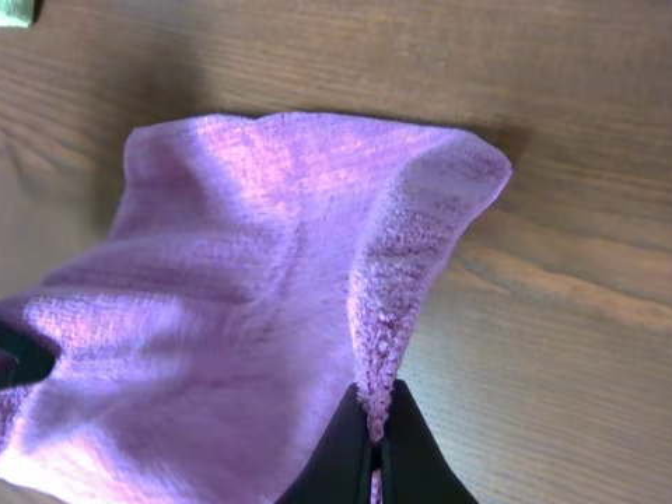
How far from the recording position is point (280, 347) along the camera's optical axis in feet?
1.00

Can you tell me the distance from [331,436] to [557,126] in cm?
26.4

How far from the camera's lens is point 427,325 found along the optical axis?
0.29 meters

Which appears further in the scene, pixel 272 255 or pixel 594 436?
pixel 272 255

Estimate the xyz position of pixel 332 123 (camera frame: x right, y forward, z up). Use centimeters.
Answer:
(-0.2, 31.2, 8.8)

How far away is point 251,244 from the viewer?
0.32m

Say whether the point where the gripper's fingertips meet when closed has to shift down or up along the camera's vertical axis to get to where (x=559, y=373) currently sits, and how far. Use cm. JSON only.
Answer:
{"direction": "down", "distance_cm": 3.9}

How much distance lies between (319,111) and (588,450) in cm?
27.6

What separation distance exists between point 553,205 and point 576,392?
0.11m

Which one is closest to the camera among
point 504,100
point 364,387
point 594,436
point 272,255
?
point 364,387

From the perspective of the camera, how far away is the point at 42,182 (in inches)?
15.65

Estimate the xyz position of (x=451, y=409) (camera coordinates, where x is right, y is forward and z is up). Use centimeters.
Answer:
(7.3, 28.2, -10.0)

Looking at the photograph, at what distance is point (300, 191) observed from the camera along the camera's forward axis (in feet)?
1.04

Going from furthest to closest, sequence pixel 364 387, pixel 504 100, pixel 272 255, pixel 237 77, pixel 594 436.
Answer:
pixel 237 77, pixel 272 255, pixel 504 100, pixel 594 436, pixel 364 387

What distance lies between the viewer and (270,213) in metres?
0.32

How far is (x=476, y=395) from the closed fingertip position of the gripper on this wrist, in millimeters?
208

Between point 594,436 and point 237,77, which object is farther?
point 237,77

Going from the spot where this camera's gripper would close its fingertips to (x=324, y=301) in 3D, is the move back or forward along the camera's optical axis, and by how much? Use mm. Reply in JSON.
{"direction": "forward", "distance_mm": 208}

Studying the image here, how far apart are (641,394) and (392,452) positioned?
0.832ft

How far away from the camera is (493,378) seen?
275mm

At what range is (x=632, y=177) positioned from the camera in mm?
255

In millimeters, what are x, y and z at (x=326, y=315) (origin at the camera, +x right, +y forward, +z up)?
(-5, 302, -42)

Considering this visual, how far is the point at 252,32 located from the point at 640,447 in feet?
1.23

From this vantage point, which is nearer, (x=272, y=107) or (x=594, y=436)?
(x=594, y=436)

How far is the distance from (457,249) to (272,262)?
0.409 feet

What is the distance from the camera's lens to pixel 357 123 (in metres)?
0.31

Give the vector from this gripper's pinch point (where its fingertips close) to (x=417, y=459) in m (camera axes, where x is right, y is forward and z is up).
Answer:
(0.004, -0.031, 0.005)
